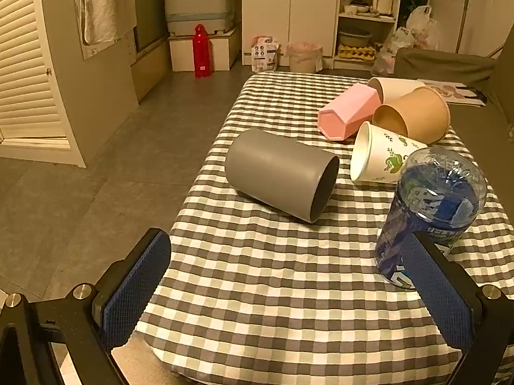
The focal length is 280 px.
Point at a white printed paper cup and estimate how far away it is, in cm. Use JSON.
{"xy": [381, 154], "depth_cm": 28.8}
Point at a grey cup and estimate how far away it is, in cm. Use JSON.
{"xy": [280, 182], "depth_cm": 25.4}
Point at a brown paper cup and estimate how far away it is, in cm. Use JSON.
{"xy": [414, 115], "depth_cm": 34.0}
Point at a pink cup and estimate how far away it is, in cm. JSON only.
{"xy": [347, 111], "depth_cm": 38.1}
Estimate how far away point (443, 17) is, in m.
1.736
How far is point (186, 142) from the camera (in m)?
1.278
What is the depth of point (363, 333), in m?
0.180
